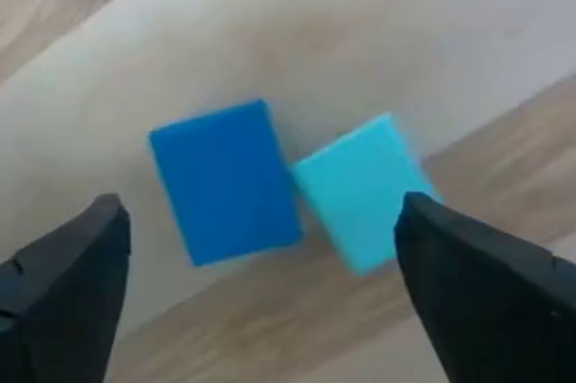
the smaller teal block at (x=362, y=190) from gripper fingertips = 3.6 centimeters
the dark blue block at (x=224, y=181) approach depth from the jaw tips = 2.0 centimeters
